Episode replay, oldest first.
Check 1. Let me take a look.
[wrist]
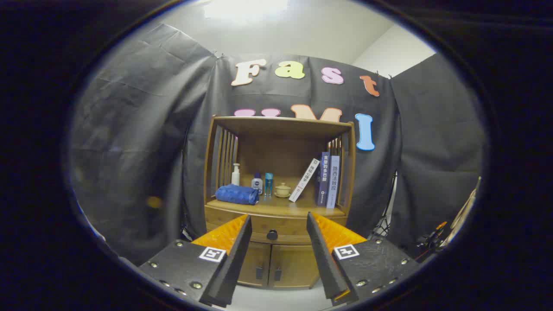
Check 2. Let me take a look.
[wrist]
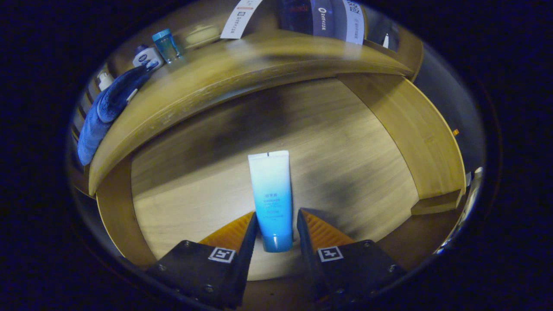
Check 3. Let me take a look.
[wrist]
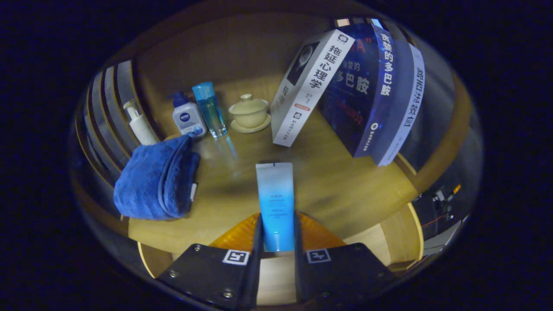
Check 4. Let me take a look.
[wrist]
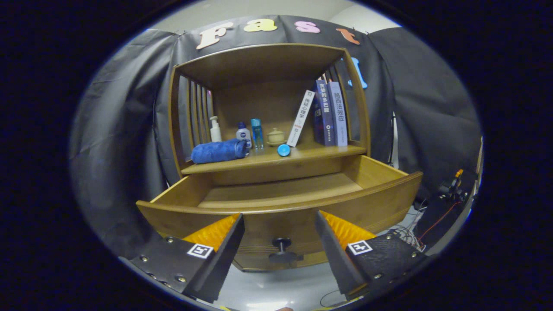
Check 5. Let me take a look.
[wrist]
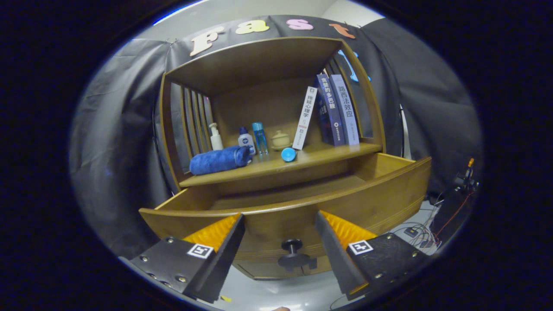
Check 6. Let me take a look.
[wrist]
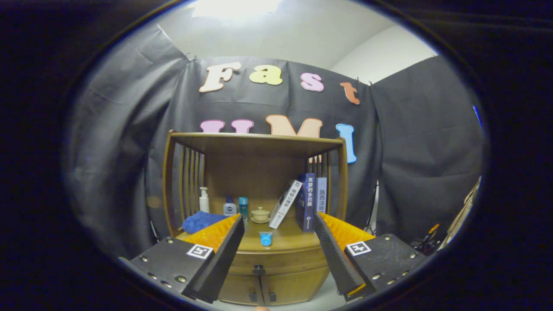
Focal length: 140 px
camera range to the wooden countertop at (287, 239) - 42.1 centimeters
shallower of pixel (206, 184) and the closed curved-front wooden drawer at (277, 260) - the closed curved-front wooden drawer at (277, 260)
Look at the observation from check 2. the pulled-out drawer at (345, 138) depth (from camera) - 17.5 centimeters
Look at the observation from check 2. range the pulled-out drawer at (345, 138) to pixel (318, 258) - 16.6 centimeters
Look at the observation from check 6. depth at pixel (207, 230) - 9.6 centimeters
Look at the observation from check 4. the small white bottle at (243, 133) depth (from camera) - 58.0 centimeters
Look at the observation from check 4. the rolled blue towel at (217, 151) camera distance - 37.9 centimeters
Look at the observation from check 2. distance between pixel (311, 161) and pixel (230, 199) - 11.3 centimeters
